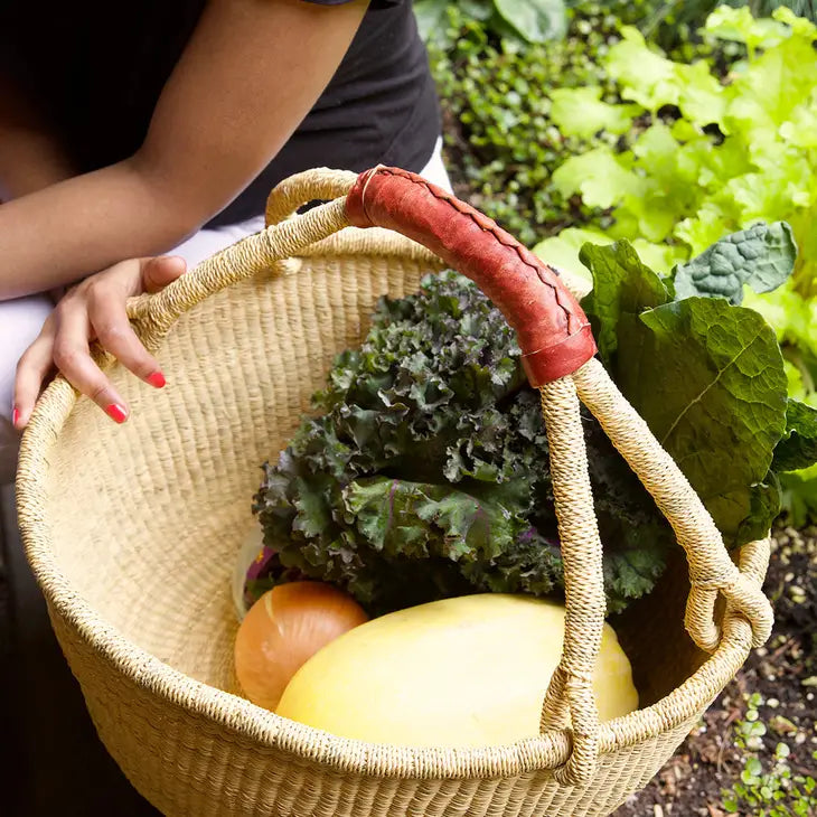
Q: How far do you reckon the surface at (559, 358) is from the yellow onion at (289, 635)? [mm] No need to be exact.
A: approximately 312mm
Q: Guess how far the basket handle knot at (736, 601) is from the lens. [mm] No need to be exact.
A: approximately 788mm
Q: How far is the yellow squash from me, looking through this camera? [mm] No need to be exact.
A: approximately 851mm
